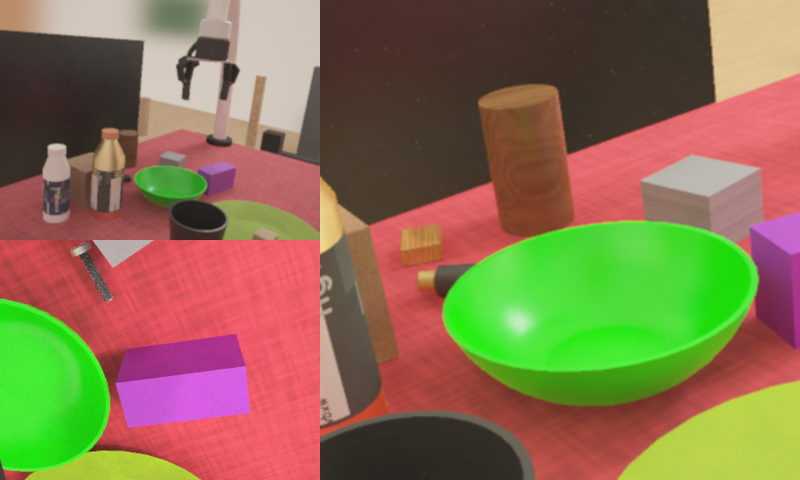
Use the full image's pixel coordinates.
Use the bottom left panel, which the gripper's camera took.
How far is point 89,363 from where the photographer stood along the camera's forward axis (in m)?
0.289

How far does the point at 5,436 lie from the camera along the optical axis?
32.6 centimetres

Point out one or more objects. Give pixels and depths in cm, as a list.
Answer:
- bowl (7, 380): 32.1 cm
- bolt (92, 268): 26.2 cm

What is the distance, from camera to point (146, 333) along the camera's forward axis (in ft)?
0.971

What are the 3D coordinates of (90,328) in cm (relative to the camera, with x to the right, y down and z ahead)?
(-5.6, -2.6, 29.7)

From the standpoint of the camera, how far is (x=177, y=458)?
1.180 feet

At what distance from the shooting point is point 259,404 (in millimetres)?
324

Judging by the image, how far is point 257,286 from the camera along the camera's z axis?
271mm

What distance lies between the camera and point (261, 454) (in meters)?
0.352

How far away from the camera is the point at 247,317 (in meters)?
0.284
